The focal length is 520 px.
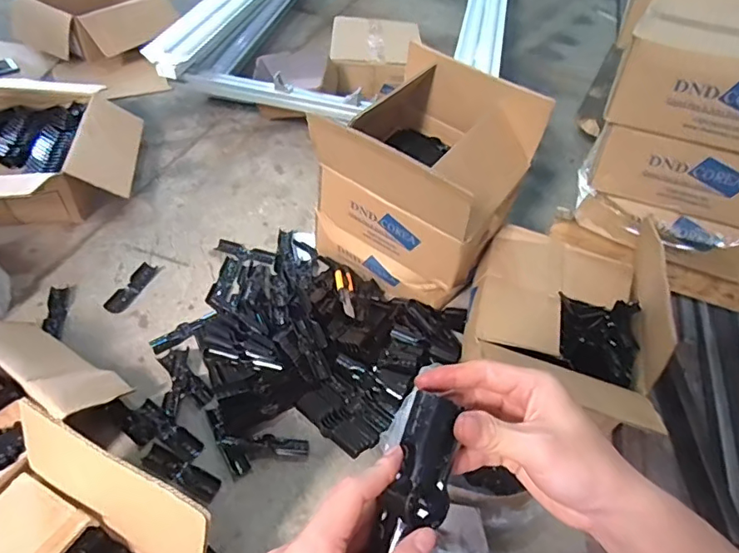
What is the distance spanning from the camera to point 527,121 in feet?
3.05

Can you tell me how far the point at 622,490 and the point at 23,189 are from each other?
111.2 cm

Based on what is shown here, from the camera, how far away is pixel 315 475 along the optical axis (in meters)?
0.83

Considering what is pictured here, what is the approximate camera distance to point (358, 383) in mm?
882

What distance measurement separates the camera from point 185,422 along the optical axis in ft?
2.83

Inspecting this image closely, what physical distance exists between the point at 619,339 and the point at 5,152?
130.6 centimetres

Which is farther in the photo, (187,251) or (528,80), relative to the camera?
(528,80)

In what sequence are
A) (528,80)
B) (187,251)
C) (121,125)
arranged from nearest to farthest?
(187,251) < (121,125) < (528,80)

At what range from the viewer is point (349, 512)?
0.28m

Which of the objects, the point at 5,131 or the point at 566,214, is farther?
the point at 5,131

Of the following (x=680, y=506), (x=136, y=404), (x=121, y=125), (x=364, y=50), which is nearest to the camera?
(x=680, y=506)

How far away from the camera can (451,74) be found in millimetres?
954

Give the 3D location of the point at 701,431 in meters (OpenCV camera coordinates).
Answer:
(0.567, 0.264, 0.881)

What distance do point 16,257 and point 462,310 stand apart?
36.11 inches

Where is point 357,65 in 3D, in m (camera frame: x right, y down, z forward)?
(-0.033, -0.589, 1.439)

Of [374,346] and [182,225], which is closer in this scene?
[374,346]

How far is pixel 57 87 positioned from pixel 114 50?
31.4 centimetres

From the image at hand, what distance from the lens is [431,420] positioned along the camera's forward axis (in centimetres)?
33.7

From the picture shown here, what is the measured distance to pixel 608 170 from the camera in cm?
89.8

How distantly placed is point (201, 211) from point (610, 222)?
0.88 meters

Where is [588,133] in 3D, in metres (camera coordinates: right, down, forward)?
(0.588, -0.384, 1.376)

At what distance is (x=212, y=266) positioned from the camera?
109.1 cm

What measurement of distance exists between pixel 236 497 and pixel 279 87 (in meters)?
0.93
